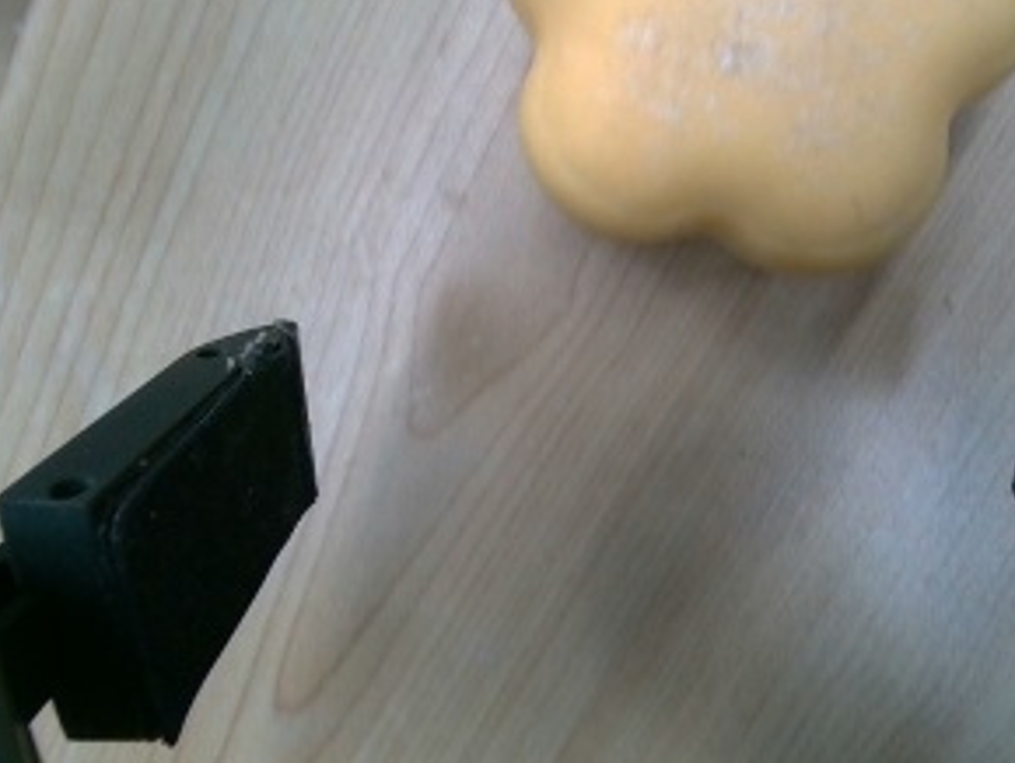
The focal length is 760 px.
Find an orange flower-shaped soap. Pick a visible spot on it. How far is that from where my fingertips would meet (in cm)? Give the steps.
Where the fingertips would meet: at (652, 356), depth ≈ 11.2 cm
Orange flower-shaped soap: at (768, 54), depth ≈ 8.1 cm
Forward = object depth - fingertip depth = 8.1 - 11.2 = -3.1 cm
Right of the fingertips ≈ 1.0 cm
Down from the fingertips ≈ -3.3 cm
Straight-line distance = √(forward² + right² + down²) = √((-3.1)² + 1.0² + (-3.3)²) = 4.6 cm
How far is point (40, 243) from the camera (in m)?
0.127
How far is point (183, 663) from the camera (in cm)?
6.8
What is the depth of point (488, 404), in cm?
12.5
